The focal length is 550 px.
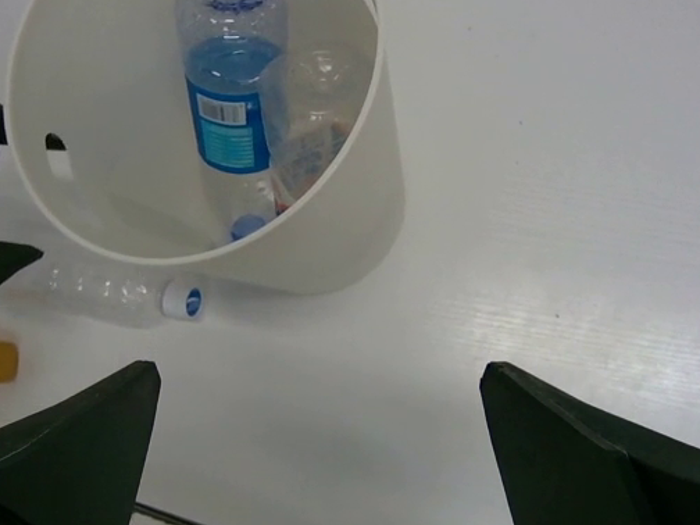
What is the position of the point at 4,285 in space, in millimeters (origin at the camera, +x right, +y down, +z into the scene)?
(-348, 23, 533)

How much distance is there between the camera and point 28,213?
0.543 meters

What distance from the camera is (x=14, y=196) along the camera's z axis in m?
0.549

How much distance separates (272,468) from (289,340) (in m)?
0.108

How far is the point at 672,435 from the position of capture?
39.8 cm

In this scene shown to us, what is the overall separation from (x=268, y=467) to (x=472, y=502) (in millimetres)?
168

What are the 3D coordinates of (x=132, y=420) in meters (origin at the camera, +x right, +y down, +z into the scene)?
(-0.052, 0.038, 0.126)

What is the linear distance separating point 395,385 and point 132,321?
0.820ft

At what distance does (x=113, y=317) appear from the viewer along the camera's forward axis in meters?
0.504

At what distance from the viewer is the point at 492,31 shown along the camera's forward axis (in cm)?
48.0

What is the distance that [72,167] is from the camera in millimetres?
301

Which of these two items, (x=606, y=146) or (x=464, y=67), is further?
(x=464, y=67)

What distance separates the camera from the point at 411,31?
0.494m

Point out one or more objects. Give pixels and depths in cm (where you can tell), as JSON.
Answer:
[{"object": "blue bottle", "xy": [228, 90], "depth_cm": 32.2}, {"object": "clear bottle", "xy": [311, 111]}]

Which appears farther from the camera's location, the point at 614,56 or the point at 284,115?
the point at 614,56

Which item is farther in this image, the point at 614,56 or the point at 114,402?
the point at 614,56

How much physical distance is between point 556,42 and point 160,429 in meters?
0.476

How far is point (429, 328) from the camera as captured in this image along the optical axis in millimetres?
446
